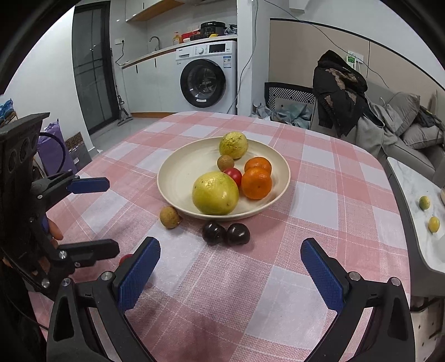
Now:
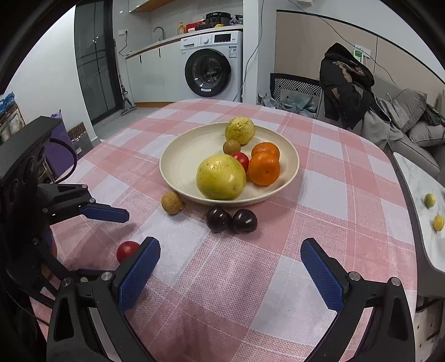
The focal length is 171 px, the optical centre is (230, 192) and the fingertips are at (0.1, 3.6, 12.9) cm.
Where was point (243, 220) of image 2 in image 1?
[237, 233]
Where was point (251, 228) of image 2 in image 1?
[244, 240]
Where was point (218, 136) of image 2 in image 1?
[212, 150]
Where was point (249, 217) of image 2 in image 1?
[242, 230]
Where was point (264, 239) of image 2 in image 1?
[256, 251]
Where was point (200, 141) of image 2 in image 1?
[195, 156]
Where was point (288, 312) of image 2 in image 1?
[281, 317]
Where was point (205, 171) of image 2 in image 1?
[200, 188]
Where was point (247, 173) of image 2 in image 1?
[240, 188]
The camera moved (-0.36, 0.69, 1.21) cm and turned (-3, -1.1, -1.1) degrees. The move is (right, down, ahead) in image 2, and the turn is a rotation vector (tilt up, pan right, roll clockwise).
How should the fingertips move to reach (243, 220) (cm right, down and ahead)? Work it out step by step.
In image 1: (237, 233)
Lens distortion: small
Without the rotation = (237, 233) rotated by (3, 1.1, 1.1) degrees = (240, 224)
Shift in y = 224 - 220 = 4 px, too small to triangulate
Estimated depth ≈ 16.7 cm
Right of the camera = (x - centre x) * depth / focal length = (243 - 230) * 16.7 / 171 = 1.3 cm
Down from the camera = (y - centre y) * depth / focal length = (220 - 192) * 16.7 / 171 = 2.7 cm
From the fingertips = (right, down, depth) - fingertips = (1.3, 2.7, 16.7) - (0.1, 3.6, 12.9) = (1.2, -0.9, 3.8) cm
Between the fingers? no
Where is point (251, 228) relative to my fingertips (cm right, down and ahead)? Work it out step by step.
In image 1: (244, 240)
Lens distortion: small
Without the rotation = (244, 240) rotated by (3, 1.1, 1.1) degrees = (246, 231)
Shift in x = 246 - 251 = -5 px, too small to triangulate
Estimated depth ≈ 16.6 cm
Right of the camera = (x - centre x) * depth / focal length = (251 - 230) * 16.6 / 171 = 2.0 cm
Down from the camera = (y - centre y) * depth / focal length = (228 - 192) * 16.6 / 171 = 3.5 cm
From the fingertips = (right, down, depth) - fingertips = (2.0, 3.5, 16.6) - (0.1, 3.6, 12.9) = (1.9, -0.1, 3.7) cm
Between the fingers? no
